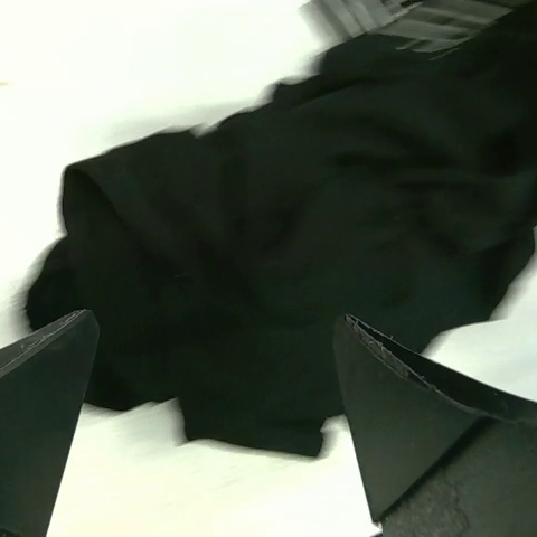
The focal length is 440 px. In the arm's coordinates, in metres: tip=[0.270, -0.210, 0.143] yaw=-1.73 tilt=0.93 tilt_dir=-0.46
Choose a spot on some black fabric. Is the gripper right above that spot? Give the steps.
Black fabric: at (383, 192)
Spot straight below the gripper: (163, 305)
Gap right in the image: about 0.155 m
Gap up in the image: about 0.070 m
Image right, in the arm's axes = (cos(yaw), sin(yaw)) = (cos(-1.73), sin(-1.73)) = (-0.159, -0.987)
Image up, in the arm's axes = (-sin(yaw), cos(yaw)) = (0.987, -0.159)
Move = gap right * image right + gap up * image up = 0.155 * (-0.159, -0.987) + 0.070 * (0.987, -0.159) = (0.044, -0.164) m
New position = tip + move = (0.270, -0.210) + (0.044, -0.164) = (0.314, -0.374) m
Distance to move = sqrt(0.044^2 + (-0.164)^2) = 0.170 m
Lined up (within 0.02 m)? 0.170 >= 0.02, so no
